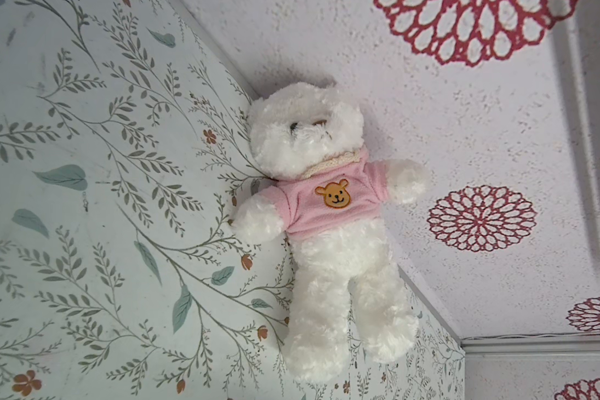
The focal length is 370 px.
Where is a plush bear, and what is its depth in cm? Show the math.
Pixel: (324, 201)
Opposite edges: (319, 381), (336, 89)
Size in pixels = √((336 - 319)² + (381 - 89)²) = 292 px
Physical size ≈ 29.2 cm
Distance = focal length · physical size / size in pixels = 370 · 29.2 / 292 = 37.0 cm
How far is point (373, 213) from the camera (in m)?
0.424
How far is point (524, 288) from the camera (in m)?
0.743
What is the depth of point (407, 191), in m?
0.406
